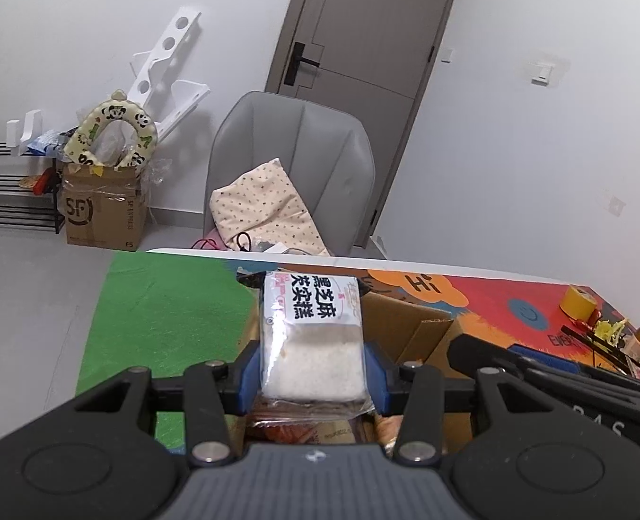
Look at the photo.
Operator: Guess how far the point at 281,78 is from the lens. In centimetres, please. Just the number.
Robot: 162.8
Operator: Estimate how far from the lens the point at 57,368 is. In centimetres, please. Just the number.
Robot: 91.3
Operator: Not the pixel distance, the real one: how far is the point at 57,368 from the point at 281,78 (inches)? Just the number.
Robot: 64.2
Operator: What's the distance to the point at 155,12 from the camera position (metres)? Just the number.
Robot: 1.246
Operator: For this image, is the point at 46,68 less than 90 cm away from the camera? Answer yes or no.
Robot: No
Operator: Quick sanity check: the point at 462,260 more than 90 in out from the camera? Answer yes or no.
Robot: No
